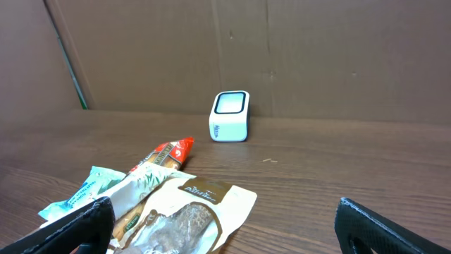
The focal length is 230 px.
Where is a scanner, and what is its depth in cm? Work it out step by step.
Position in the image: (230, 116)
Edges: (209, 116), (248, 116)
Apparent size = 248 - 209 = 39 px
True size ≈ 9.1 cm
Depth = focal length * true size / apparent size = 230 * 9.1 / 39 = 53.7 cm
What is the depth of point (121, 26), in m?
0.754
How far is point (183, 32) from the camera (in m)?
0.658
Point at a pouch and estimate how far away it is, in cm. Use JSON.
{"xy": [184, 215], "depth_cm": 30.9}
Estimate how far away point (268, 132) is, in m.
0.563
